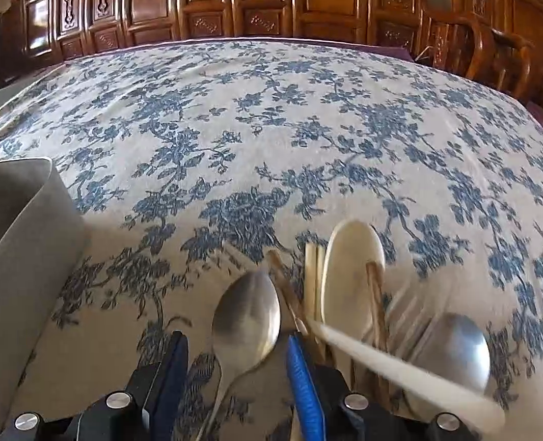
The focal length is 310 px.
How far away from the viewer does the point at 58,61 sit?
117.9 cm

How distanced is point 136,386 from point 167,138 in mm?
218

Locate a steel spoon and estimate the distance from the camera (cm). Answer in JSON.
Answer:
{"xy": [244, 315], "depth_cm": 13.6}

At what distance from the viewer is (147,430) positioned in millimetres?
61

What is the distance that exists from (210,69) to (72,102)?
0.653 feet

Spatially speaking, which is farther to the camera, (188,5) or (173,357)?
(188,5)

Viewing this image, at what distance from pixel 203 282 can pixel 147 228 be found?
0.055 m

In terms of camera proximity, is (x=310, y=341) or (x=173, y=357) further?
(x=310, y=341)

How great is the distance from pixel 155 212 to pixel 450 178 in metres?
0.221

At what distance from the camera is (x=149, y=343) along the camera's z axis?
0.126 m

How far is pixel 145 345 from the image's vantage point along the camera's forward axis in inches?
4.95

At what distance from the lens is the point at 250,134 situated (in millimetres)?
252

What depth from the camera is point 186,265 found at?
6.24 inches

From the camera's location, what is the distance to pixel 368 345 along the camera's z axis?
0.123m

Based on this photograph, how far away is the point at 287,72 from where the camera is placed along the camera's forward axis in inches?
14.72

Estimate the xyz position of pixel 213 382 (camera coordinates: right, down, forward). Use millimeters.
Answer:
(-23, 67, 116)

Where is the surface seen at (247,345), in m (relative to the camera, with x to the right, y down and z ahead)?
(-0.010, 0.053, 0.128)

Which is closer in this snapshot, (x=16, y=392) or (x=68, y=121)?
(x=16, y=392)
